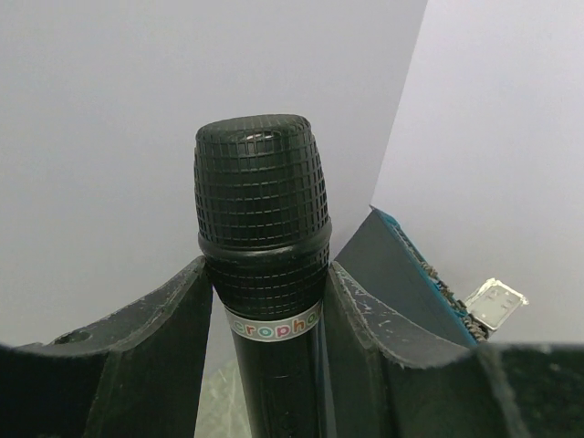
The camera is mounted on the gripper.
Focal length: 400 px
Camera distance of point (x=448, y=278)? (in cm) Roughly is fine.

~81 centimeters

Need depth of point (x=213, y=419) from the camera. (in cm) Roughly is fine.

~60 centimeters

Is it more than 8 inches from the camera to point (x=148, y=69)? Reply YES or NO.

YES

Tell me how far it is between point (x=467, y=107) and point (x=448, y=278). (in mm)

~345 millimeters

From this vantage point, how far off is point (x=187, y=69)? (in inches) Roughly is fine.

~15 inches

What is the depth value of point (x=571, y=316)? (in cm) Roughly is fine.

~68 centimeters

